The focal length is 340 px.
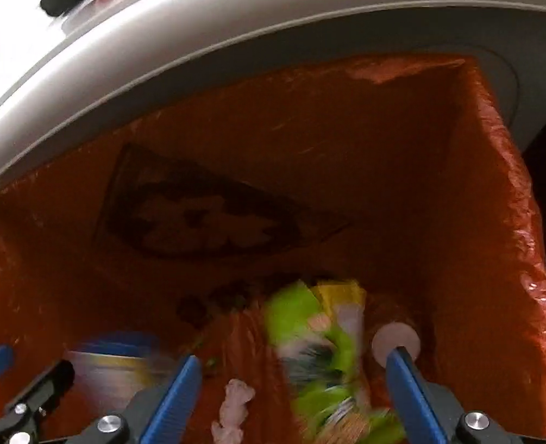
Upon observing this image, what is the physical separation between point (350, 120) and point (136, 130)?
11.0 centimetres

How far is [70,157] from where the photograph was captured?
0.182 metres

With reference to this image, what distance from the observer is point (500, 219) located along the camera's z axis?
0.093m

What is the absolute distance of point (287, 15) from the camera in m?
0.103

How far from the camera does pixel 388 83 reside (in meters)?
0.125

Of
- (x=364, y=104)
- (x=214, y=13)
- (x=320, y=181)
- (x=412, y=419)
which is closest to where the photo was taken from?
(x=412, y=419)

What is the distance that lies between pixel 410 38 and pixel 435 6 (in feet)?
0.069

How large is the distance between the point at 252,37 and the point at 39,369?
299 millimetres

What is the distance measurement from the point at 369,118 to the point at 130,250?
0.814ft

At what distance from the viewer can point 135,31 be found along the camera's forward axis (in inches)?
4.24

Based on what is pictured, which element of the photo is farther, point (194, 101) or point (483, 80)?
point (194, 101)

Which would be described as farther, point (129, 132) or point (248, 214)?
point (248, 214)

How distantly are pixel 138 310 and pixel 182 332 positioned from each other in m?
0.061

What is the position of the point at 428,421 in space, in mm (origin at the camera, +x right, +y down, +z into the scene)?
(40, 50, 67)

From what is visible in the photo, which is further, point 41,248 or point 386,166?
point 41,248

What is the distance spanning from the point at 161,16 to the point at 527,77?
17.2 centimetres

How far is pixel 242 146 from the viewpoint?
0.175m

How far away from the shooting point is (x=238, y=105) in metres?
0.149

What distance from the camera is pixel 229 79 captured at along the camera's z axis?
0.137m

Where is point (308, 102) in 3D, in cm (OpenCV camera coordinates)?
(1.5, -5.4, 14.3)

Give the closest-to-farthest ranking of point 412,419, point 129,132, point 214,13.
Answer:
point 412,419
point 214,13
point 129,132

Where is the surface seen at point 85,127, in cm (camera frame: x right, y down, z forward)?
(-10.5, -5.6, 16.2)

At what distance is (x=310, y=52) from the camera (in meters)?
0.124
